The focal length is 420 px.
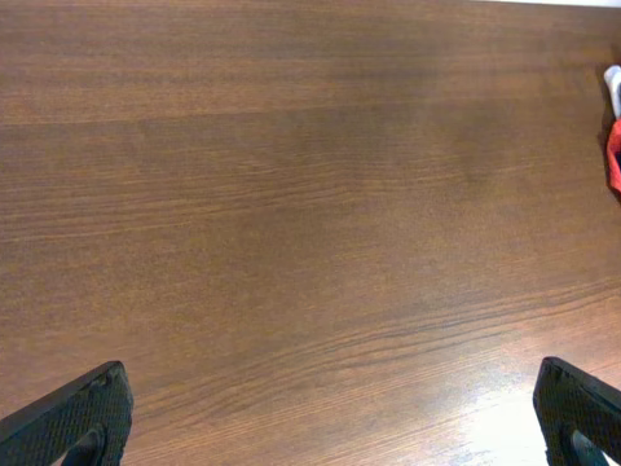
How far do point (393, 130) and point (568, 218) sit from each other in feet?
0.826

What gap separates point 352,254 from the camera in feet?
1.384

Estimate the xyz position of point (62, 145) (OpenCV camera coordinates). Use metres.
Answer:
(-0.215, -0.076, 0.378)

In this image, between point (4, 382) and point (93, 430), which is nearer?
point (93, 430)

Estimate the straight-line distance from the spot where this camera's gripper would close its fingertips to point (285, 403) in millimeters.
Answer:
303

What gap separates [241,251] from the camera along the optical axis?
1.297 feet

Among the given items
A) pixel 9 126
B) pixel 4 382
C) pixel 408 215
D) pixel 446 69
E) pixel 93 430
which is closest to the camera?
pixel 93 430

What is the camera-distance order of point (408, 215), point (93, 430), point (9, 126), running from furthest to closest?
point (408, 215), point (9, 126), point (93, 430)

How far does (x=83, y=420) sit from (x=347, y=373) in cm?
33.6

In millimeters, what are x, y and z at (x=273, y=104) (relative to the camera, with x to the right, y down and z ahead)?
(-37, -133, 438)

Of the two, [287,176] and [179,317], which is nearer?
[179,317]

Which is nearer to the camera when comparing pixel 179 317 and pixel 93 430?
pixel 93 430

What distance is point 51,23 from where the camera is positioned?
400mm

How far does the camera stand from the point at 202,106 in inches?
16.49

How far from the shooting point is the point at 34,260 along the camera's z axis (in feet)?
1.157

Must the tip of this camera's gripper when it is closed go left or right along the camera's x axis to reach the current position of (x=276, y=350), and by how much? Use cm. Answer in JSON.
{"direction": "left", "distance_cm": 3.5}

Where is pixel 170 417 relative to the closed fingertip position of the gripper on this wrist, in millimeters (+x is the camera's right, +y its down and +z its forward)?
(-119, 117, 254)

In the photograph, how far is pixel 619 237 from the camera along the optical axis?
519 millimetres

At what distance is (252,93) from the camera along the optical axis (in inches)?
17.13

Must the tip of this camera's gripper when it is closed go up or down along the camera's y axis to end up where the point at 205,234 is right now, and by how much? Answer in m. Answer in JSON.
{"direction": "up", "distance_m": 0.032}

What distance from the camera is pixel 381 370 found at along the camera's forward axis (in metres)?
0.401

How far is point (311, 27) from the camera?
0.472m

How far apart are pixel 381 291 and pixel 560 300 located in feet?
0.756

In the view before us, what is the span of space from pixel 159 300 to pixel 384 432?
0.238m

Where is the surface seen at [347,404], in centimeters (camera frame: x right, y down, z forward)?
(3.5, 15.9, 38.6)

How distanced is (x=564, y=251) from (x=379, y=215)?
0.807 feet

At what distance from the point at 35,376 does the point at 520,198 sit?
0.515m
